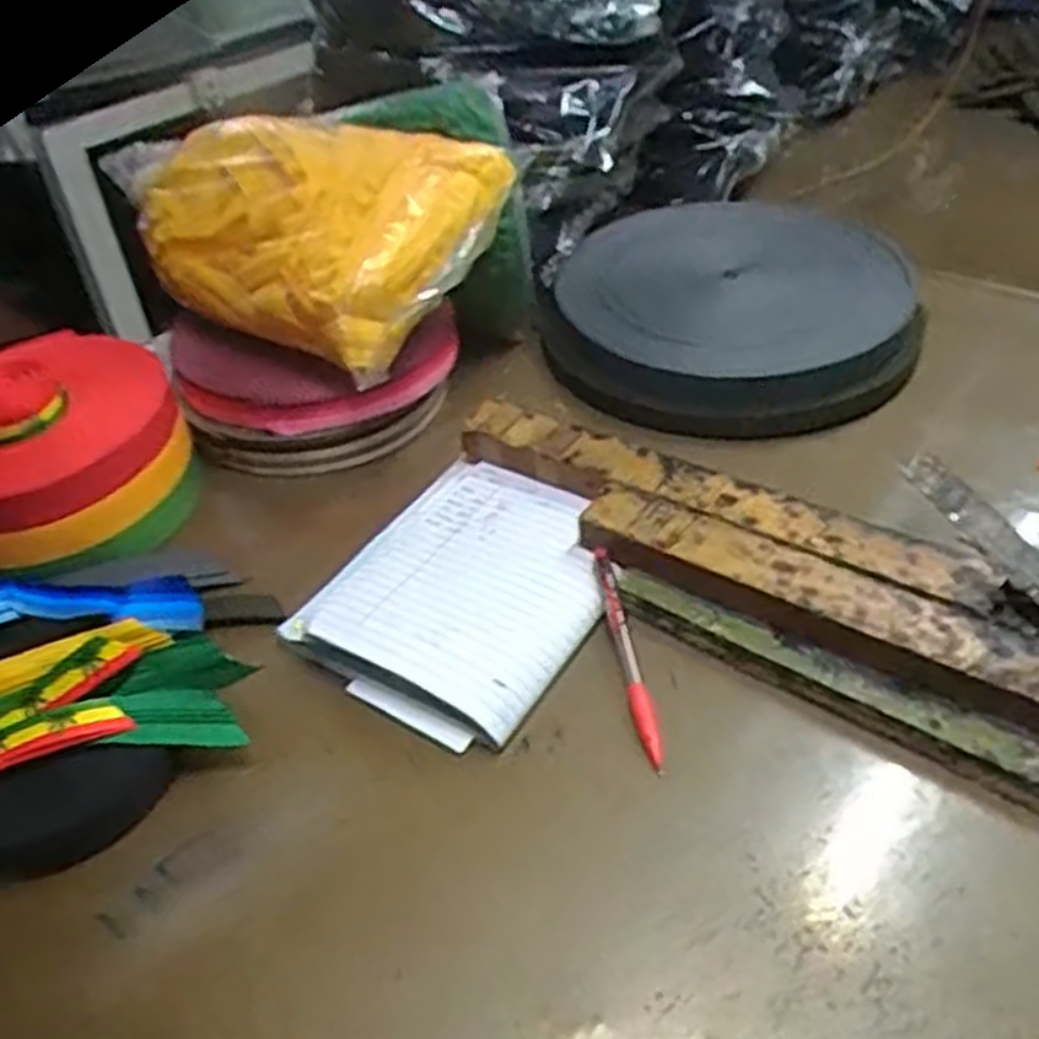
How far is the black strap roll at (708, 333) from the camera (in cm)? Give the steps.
Edge pixels: (537, 321), (925, 318)
Actual span ≈ 29.0 cm
Span in the image = sqrt((925 - 537)^2 + (321 - 318)^2) = 388 px
Focal length ≈ 950 px
Distance = focal length * actual span / span in the image = 950 * 29.0 / 388 = 71.0 cm
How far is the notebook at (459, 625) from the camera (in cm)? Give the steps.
Edge pixels: (556, 487), (376, 708)
Actual span ≈ 16.2 cm
Span in the image = sqrt((556 - 376)^2 + (708 - 487)^2) = 285 px
Distance = focal length * actual span / span in the image = 950 * 16.2 / 285 = 54.0 cm
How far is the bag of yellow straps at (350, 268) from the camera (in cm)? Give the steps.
Edge pixels: (139, 201), (509, 198)
Actual span ≈ 25.3 cm
Span in the image = sqrt((509 - 139)^2 + (201 - 198)^2) = 370 px
Distance = focal length * actual span / span in the image = 950 * 25.3 / 370 = 65.0 cm
